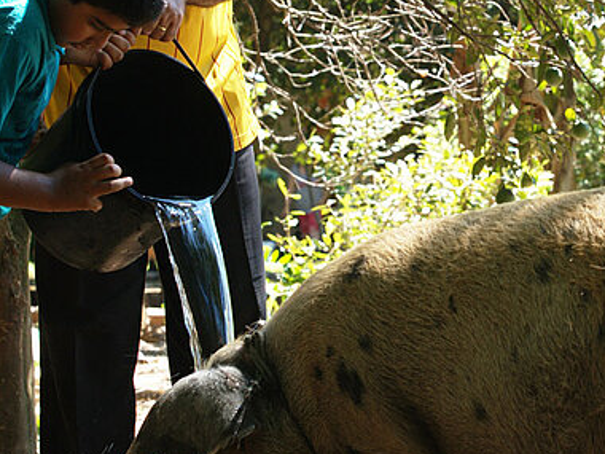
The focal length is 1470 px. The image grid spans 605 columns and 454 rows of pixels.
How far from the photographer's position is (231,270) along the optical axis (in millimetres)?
4235

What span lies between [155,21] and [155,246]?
767 mm

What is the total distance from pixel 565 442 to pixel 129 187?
1131mm

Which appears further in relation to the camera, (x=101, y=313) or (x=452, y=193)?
(x=452, y=193)

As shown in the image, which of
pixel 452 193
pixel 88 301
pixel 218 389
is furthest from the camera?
pixel 452 193

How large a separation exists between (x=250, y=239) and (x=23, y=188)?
1094 millimetres

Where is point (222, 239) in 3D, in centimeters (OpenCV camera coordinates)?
(-22, 3, 421)

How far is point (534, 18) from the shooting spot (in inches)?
187

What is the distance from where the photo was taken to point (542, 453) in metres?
3.15

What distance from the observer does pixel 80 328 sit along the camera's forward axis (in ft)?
13.7

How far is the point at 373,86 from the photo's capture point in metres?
7.39

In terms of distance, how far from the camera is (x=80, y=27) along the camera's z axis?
3.32 m

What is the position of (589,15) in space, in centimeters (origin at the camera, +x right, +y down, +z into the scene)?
(108, -80, 544)

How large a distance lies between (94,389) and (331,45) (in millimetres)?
3201

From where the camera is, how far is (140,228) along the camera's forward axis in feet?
11.5

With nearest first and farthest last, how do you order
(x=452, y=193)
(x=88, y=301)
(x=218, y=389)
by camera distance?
1. (x=218, y=389)
2. (x=88, y=301)
3. (x=452, y=193)

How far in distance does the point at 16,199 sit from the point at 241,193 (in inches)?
41.0

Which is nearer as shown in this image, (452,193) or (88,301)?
(88,301)

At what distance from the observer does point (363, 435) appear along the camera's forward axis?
11.1 ft

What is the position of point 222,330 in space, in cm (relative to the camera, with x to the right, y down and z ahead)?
(-21, 27, 393)

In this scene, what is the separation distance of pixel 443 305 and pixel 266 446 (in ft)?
1.88

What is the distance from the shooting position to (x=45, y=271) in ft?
13.7
